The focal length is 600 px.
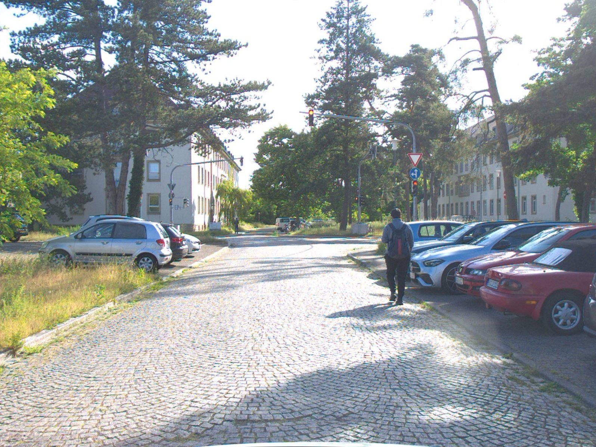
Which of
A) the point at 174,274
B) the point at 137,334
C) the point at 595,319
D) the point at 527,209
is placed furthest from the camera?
the point at 527,209

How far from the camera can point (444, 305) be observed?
11279 mm

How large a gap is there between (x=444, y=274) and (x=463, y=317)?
312cm

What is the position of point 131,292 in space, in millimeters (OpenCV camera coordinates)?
(-3594, 1417, 12947)

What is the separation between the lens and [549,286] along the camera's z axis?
8378mm

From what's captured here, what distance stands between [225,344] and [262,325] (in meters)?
1.31

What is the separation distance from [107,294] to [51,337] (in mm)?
3355

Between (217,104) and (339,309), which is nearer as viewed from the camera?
(339,309)

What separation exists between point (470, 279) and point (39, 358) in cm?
736

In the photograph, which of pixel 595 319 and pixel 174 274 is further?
pixel 174 274

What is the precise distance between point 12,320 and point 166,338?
2255 millimetres

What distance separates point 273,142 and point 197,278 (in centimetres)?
5968

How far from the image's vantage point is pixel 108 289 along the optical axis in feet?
39.8

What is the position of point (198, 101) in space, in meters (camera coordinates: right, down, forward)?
(-6.92, -8.06, 41.71)

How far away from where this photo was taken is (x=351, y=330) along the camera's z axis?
27.8 ft

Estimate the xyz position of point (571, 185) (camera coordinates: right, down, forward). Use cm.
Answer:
(847, -113, 1870)

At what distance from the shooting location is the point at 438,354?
7.04m

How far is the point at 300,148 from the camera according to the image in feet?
242

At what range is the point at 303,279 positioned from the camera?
1545 cm

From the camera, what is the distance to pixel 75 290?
1124cm

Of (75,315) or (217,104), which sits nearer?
(75,315)

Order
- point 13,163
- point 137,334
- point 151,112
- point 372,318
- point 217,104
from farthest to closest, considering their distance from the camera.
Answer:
point 217,104
point 151,112
point 13,163
point 372,318
point 137,334

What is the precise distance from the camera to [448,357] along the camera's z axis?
7039mm
